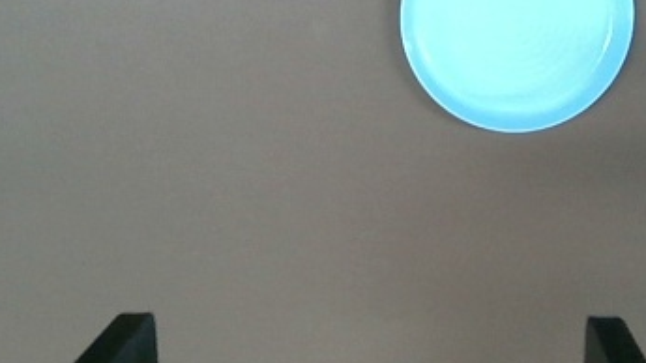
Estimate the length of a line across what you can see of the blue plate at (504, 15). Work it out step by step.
Physical size ≈ 18.6 cm
Edges: (401, 15), (633, 15)
Apparent size = 633 - 401 = 232 px
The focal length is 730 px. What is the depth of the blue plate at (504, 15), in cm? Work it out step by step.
Distance from the camera = focal length × physical size / apparent size = 730 × 18.6 / 232 = 58.5 cm
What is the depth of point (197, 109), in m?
0.617
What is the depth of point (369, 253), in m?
0.632
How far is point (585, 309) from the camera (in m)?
0.633
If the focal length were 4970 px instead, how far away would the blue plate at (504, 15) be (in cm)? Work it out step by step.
Distance from the camera = focal length × physical size / apparent size = 4970 × 18.6 / 232 = 398.5 cm
